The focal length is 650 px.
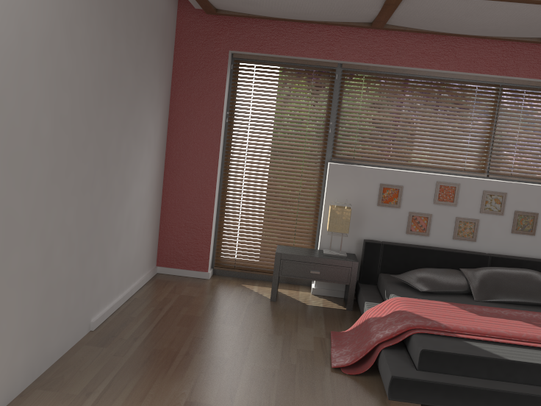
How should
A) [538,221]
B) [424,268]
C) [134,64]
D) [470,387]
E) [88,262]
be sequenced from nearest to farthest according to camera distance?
1. [470,387]
2. [88,262]
3. [134,64]
4. [424,268]
5. [538,221]

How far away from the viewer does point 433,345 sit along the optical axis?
3.73 meters

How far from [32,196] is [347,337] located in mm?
2463

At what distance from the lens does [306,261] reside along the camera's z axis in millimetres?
5489

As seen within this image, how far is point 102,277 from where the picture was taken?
4398mm

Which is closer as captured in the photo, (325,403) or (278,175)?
(325,403)

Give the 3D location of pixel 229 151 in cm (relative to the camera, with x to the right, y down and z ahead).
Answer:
(-39, -49, 620)

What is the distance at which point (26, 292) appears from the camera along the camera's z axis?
3126 mm

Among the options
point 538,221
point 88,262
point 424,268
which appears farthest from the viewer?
point 538,221

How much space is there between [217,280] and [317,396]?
263 centimetres

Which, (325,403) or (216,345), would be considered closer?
(325,403)

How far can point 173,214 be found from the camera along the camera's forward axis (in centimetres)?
606

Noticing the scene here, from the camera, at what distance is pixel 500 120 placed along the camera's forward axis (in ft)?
19.9

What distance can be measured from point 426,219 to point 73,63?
3511 millimetres

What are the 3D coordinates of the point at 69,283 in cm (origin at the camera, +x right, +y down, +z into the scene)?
(-117, 47, 374)

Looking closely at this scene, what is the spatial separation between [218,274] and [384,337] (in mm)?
2609

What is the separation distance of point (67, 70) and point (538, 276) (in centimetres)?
383

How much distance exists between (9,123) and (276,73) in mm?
3580

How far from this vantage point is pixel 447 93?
19.7ft

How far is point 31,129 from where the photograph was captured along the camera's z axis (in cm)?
301

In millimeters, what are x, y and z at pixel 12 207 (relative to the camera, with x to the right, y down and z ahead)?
(-1157, 18, 2888)

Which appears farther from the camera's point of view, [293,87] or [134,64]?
[293,87]

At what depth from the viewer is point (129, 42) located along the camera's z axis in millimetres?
4479
